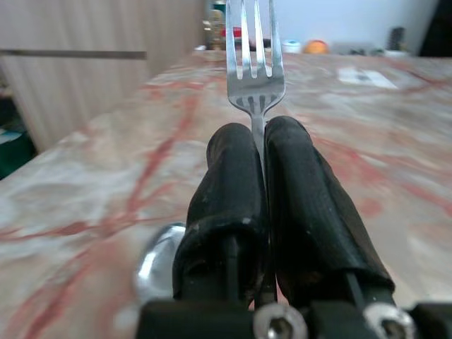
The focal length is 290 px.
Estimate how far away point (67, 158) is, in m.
0.325
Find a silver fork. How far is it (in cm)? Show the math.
Position in the image: (253, 94)
Edges: (227, 91), (284, 89)
Size in the image = sqrt((284 - 227)^2 + (91 - 89)^2) = 57 px
Physical size ≈ 2.3 cm
Depth = focal length * physical size / size in the image = 290 * 2.3 / 57 = 11.7 cm
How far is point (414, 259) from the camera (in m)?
0.199
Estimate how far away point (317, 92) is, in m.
0.502
